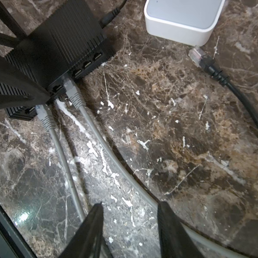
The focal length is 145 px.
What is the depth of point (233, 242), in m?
0.135
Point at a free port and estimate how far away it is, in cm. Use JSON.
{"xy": [87, 64], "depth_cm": 16.0}
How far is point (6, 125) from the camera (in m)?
0.197
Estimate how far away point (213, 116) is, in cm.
14.5
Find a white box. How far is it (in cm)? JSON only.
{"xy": [181, 22], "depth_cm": 13.7}
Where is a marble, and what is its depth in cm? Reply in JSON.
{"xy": [170, 133], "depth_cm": 15.2}
